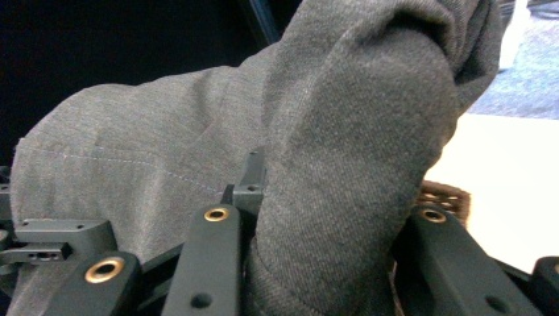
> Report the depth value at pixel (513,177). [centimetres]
32.6 cm.
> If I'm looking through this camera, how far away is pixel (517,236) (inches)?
11.2 in.
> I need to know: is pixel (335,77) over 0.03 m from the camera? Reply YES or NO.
YES.
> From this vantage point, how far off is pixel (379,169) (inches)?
2.3 in.
